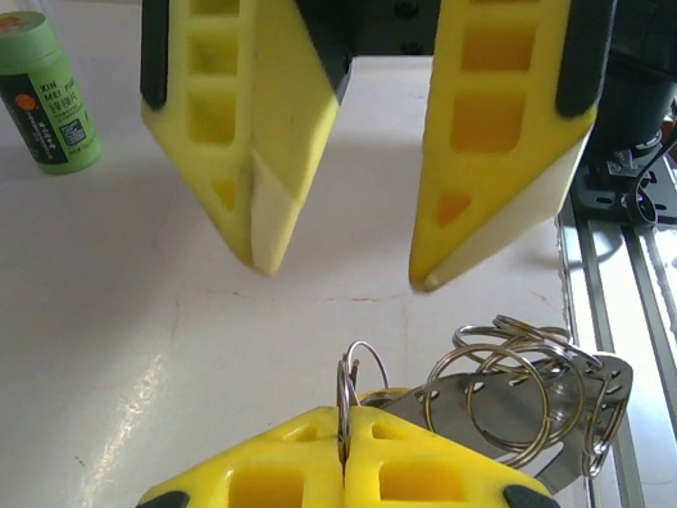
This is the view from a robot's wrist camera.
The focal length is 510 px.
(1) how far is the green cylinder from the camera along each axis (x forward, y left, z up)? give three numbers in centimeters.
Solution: [32.4, 20.8, 13.2]
